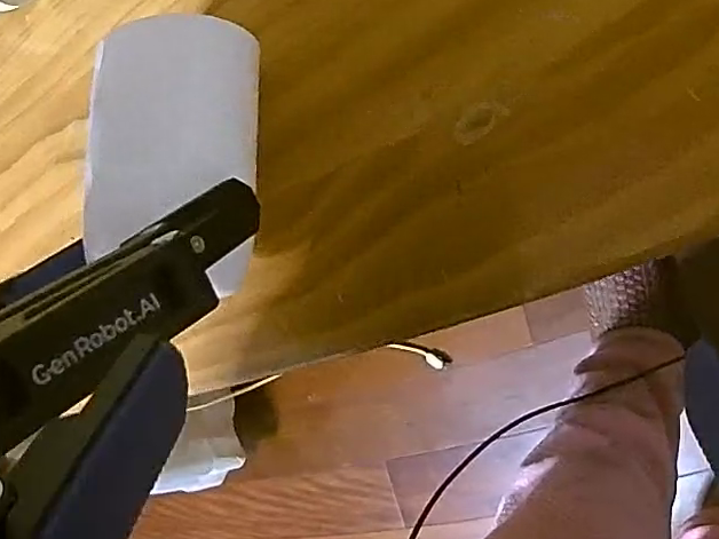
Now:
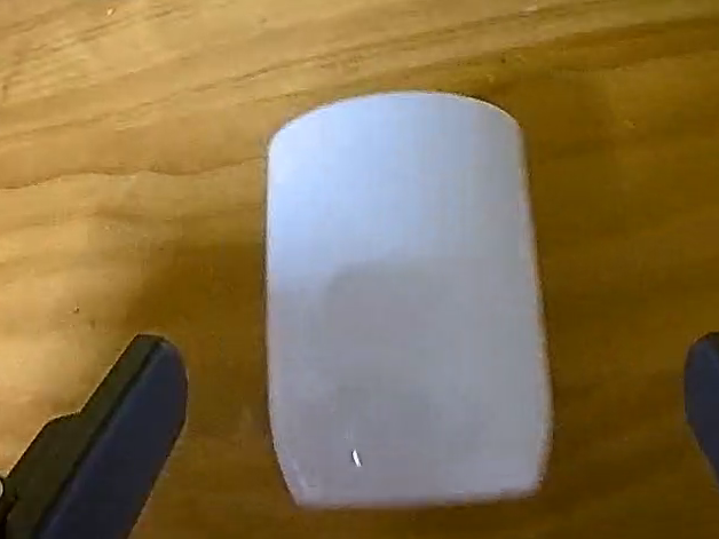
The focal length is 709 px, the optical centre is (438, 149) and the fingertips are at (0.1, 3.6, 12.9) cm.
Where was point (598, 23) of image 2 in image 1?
out of view
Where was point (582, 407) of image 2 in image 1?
[329, 193]
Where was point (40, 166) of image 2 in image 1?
[20, 144]
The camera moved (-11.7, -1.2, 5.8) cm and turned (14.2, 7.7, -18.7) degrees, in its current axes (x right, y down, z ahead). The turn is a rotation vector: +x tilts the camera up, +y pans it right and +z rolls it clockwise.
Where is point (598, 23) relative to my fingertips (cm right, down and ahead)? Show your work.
In image 1: out of view, so can't triangulate
Estimated depth ~ 22.4 cm
Right of the camera ~ 5.2 cm
Down from the camera ~ -4.1 cm
From the fingertips = (right, down, depth) - fingertips = (5.2, -4.1, 22.4) - (0.1, 3.6, 12.9) = (5.1, -7.7, 9.5) cm
Between the fingers? no
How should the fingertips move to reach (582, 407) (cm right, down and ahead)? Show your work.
In image 1: (329, 193)
Lens distortion: large, but it mostly cancels out here
Without the rotation = (329, 193) rotated by (-14.2, -7.7, 18.7) degrees = (184, 320)
Shift in x = 184 - 582 = -398 px
Pixels from centre = 184 - 438 = -254 px
Depth = (focal length * move right - pixels from centre * move ahead) / shift = (709 * (-11.7) - (-254) * 5.8) / (-398) = (-8295.3 - (-1473.2)) / (-398) = -6822.1 / (-398) = 17.1 cm
Right of the camera ~ 3.7 cm
Down from the camera ~ 6.7 cm
From the fingertips = (right, down, depth) - fingertips = (3.7, 6.7, 17.1) - (0.1, 3.6, 12.9) = (3.6, 3.1, 4.2) cm
Between the fingers? no
